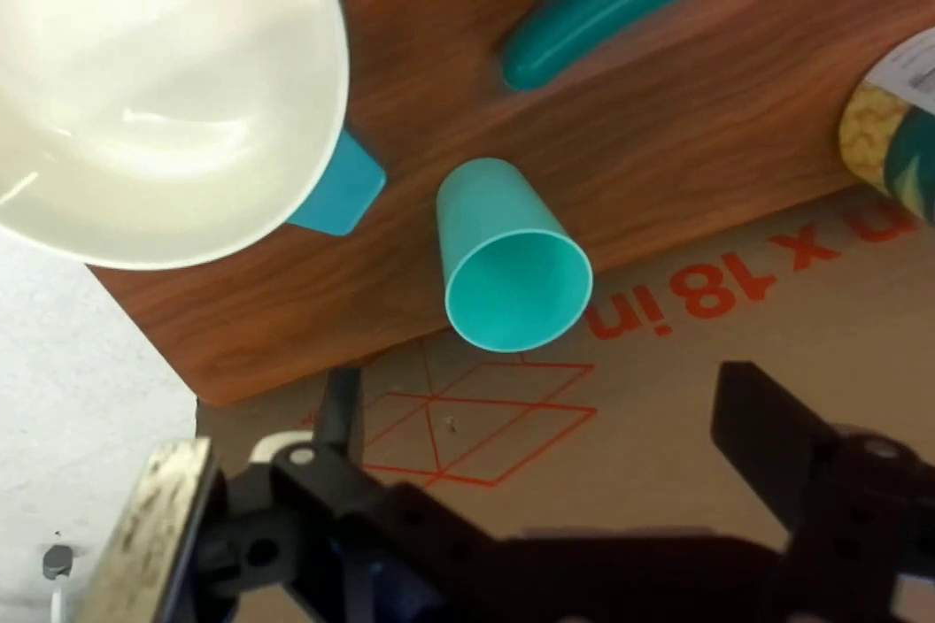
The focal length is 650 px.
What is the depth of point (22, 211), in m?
0.193
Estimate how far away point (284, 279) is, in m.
0.281
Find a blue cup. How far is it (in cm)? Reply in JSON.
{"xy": [510, 261], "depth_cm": 24.0}
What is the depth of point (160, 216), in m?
0.221
